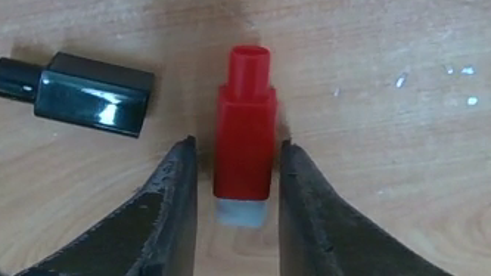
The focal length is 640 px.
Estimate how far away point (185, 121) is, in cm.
15.0
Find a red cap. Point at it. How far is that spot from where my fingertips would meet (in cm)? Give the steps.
Where the fingertips would meet: at (239, 159), depth ~ 14.9 cm
Red cap: at (245, 96), depth ~ 13.8 cm
Ahead = object depth - fingertip depth = 13.8 - 14.9 = -1.1 cm
Right of the fingertips ~ 0.1 cm
Down from the fingertips ~ -1.5 cm
Distance = sqrt(ahead**2 + right**2 + down**2) = sqrt((-1.1)**2 + 0.1**2 + (-1.5)**2) = 1.9 cm
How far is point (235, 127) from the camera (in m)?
0.139
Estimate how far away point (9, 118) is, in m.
0.148
